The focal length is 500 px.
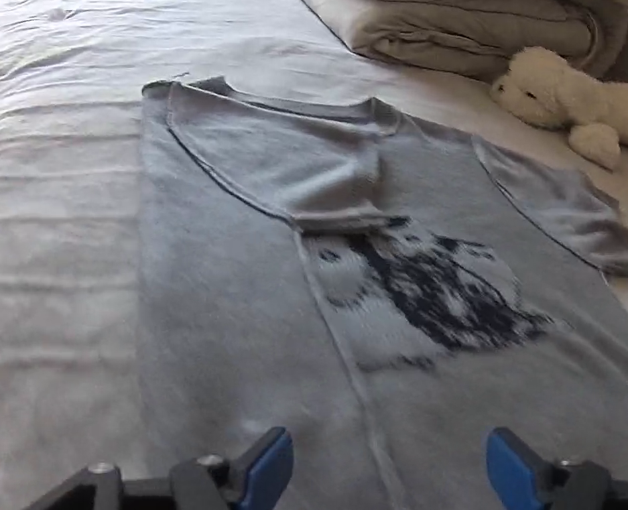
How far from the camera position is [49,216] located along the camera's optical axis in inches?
11.70

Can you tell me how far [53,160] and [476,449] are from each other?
35.2 centimetres

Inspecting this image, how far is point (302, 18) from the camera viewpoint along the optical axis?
2.716 ft

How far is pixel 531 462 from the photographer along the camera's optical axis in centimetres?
9.7

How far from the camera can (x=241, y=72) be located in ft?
1.781

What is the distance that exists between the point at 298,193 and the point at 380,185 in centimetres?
7.9

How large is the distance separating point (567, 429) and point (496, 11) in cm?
68.4

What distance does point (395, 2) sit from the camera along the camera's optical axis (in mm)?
676

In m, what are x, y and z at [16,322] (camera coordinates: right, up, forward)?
(-0.158, -0.030, 0.229)

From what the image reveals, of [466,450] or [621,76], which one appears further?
[621,76]

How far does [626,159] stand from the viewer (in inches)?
23.94

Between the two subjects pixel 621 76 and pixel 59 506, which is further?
pixel 621 76

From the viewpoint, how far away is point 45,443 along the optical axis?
185 millimetres

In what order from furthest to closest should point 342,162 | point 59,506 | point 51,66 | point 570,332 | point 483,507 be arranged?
1. point 51,66
2. point 342,162
3. point 570,332
4. point 483,507
5. point 59,506

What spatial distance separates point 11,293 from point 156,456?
13.6 centimetres

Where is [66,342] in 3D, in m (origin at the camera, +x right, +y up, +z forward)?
(-0.126, -0.039, 0.228)

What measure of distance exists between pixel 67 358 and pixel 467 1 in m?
0.719

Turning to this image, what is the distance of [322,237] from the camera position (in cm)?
32.8

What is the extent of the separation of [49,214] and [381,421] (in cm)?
24.6

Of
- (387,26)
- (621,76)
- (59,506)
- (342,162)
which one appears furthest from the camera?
(621,76)

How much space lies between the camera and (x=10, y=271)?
254mm

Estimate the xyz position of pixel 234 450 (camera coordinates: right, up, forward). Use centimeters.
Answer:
(-3.4, -7.7, 19.0)
